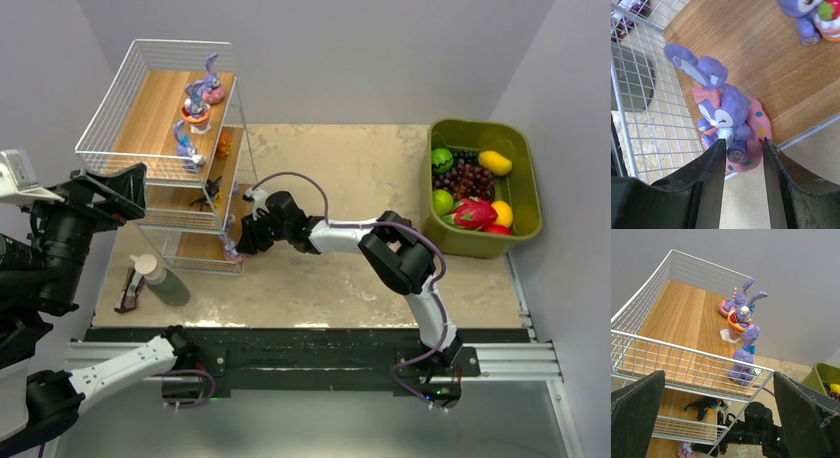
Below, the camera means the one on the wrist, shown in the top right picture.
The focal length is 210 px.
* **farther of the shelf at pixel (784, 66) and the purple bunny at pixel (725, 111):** The shelf.
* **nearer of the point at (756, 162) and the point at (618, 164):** The point at (756, 162).
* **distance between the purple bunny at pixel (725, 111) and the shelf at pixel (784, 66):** 6.5 cm.
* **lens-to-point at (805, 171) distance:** 8.4 cm.
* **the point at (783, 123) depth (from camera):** 16.2 cm.
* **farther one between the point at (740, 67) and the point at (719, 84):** The point at (740, 67).
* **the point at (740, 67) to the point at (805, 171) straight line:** 12.8 cm.
